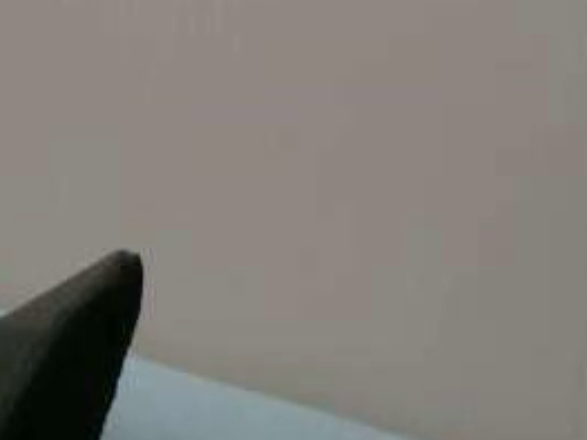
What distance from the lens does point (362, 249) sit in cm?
55.7

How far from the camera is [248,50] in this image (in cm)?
56.0

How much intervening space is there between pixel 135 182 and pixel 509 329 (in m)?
0.307

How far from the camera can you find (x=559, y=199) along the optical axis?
1.732 feet

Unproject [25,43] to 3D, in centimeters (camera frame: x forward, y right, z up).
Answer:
(60.0, -20.7, 10.2)

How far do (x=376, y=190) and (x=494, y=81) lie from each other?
0.106 metres

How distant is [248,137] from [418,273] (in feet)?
0.497

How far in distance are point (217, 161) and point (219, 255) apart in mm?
56

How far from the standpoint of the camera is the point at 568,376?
0.541m

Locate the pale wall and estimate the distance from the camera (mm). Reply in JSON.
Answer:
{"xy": [371, 41], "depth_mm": 541}

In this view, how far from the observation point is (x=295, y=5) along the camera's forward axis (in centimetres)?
55.0

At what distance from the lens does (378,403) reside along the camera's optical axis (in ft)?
1.872

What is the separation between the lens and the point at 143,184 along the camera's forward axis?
0.592 metres

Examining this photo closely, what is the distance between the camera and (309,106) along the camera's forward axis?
1.817 feet

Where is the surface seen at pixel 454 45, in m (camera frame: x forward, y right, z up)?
(0.529, 0.119, 0.094)
